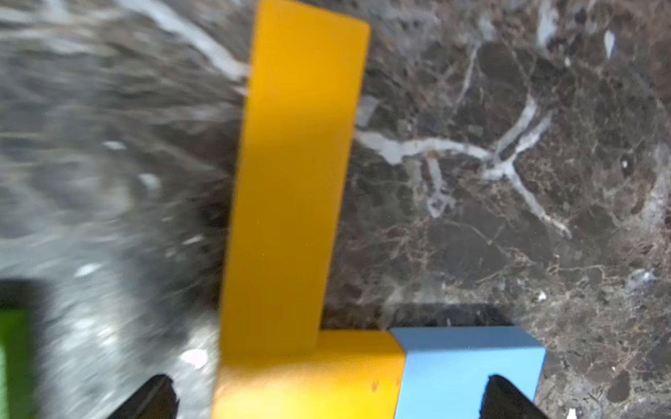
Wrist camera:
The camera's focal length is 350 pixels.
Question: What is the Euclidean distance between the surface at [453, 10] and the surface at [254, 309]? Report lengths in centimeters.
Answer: 10.6 centimetres

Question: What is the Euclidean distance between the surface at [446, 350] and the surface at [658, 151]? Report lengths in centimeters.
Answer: 12.5 centimetres

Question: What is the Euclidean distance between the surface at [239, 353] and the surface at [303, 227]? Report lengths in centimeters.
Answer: 3.9 centimetres

